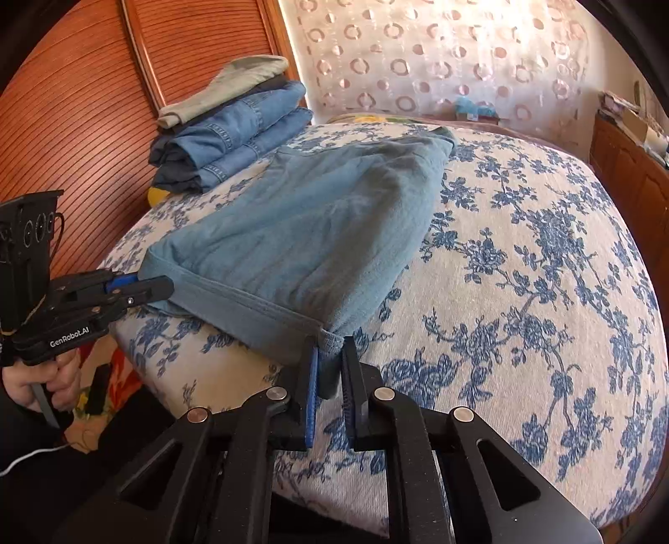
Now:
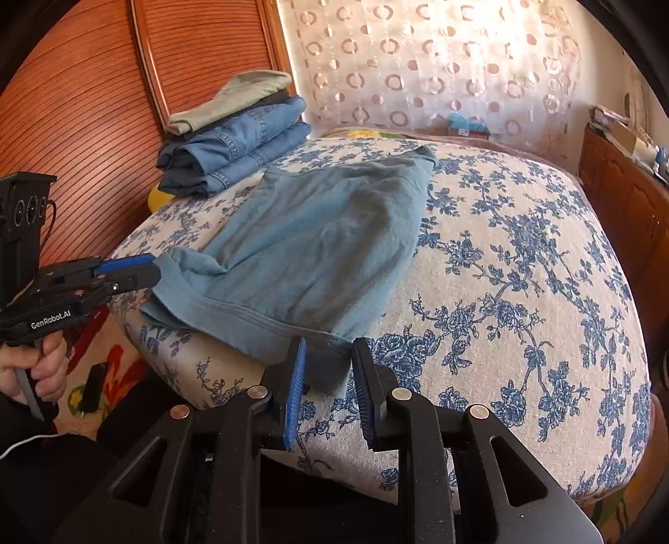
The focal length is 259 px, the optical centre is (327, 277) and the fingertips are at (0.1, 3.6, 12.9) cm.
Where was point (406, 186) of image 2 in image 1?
[422, 165]
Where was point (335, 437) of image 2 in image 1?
[331, 481]
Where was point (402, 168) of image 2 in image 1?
[419, 145]
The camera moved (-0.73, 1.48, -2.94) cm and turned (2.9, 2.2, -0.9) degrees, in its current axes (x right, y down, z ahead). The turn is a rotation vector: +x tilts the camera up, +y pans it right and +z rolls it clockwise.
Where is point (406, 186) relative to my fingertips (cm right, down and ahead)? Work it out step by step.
Match in image 1: (422, 165)
Lens distortion: too large to triangulate
Depth by eye ≈ 22.9 cm
Right of the camera ≈ 7.6 cm
Down from the camera ≈ -8.7 cm
Offset = (right, down, depth) - fingertips = (7.6, -8.7, 22.9) - (0.1, 3.6, 12.9) = (7.5, -12.3, 10.0) cm
Would closing now pinch that exact spot? no
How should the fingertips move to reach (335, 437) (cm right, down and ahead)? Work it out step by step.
Match in image 1: (331, 481)
Lens distortion: too large to triangulate
Depth by eye ≈ 11.6 cm
Right of the camera ≈ 0.5 cm
Down from the camera ≈ 8.3 cm
Offset = (right, down, depth) - fingertips = (0.5, 8.3, 11.6) - (0.1, 3.6, 12.9) = (0.4, 4.7, -1.3) cm
Would closing now pinch that exact spot? no
